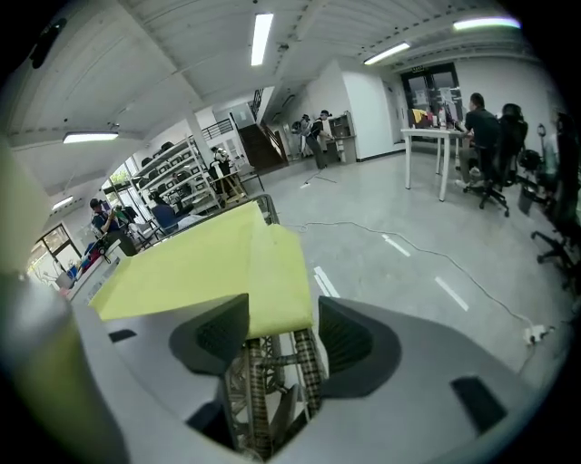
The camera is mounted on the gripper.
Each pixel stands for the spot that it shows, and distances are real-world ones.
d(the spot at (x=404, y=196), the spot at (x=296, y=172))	295.1 cm
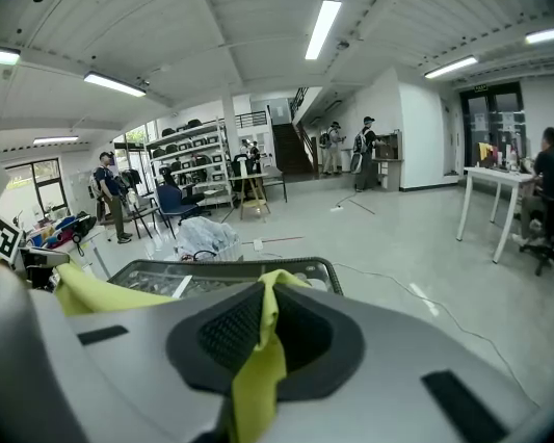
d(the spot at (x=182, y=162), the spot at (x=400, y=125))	484.1 cm
